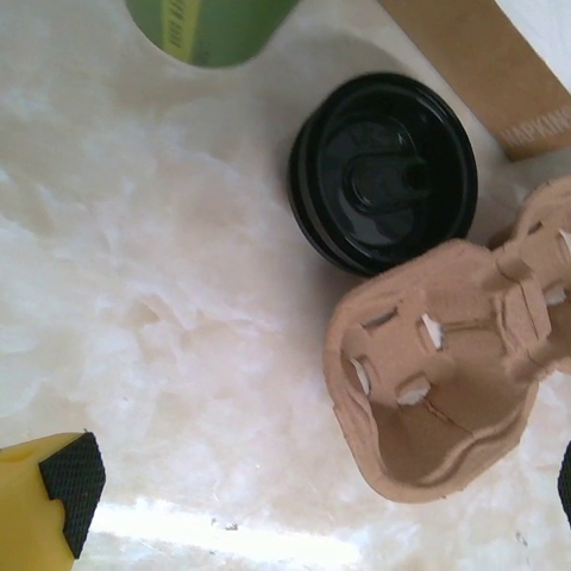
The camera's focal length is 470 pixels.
Query: If a grasp were aimed at the exact centre of this view, on which side of the gripper would the pulp cup carrier at 466,370 be, right or left? Format: JSON
Result: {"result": "right"}
Query: Rotating the picture 90 degrees counterclockwise, which would sit farther right, the loose black lid at 383,173 or the pulp cup carrier at 466,370? Format: JSON
Result: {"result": "the pulp cup carrier"}
Query: Scanning the photo from its right edge to its left, does the centre come after or before the loose black lid at 383,173? Format: JSON
Result: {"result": "after"}
